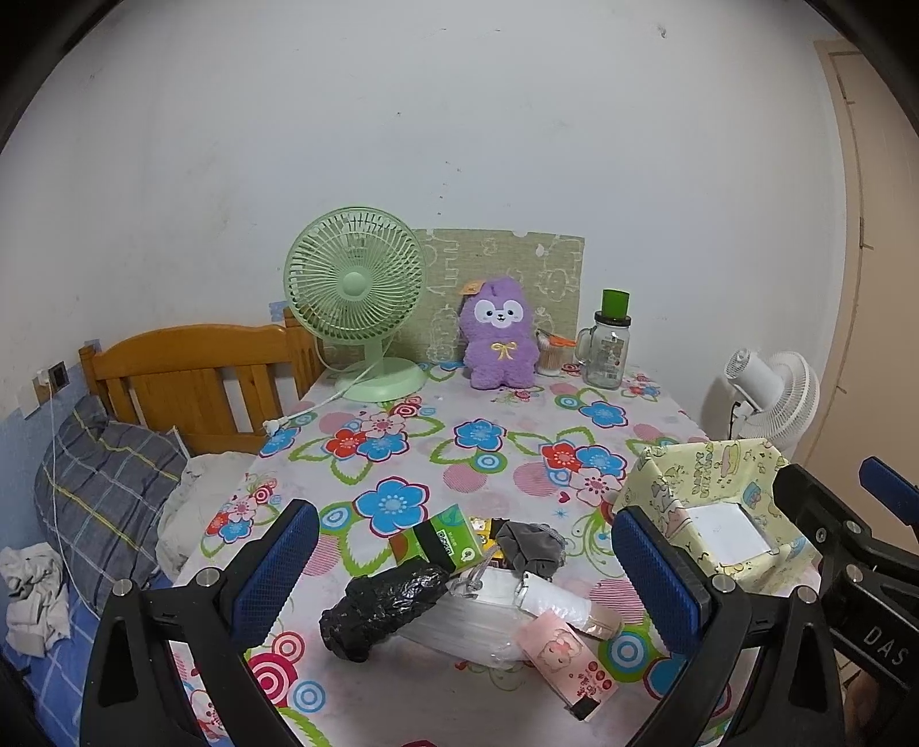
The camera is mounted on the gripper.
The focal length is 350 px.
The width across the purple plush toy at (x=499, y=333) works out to 126 millimeters.
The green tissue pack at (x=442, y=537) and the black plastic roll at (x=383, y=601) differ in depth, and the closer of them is the black plastic roll.
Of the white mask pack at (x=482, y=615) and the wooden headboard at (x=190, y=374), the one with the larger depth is the wooden headboard.
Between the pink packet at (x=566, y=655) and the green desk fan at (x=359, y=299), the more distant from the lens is the green desk fan.
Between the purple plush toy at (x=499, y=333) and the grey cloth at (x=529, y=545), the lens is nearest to the grey cloth.
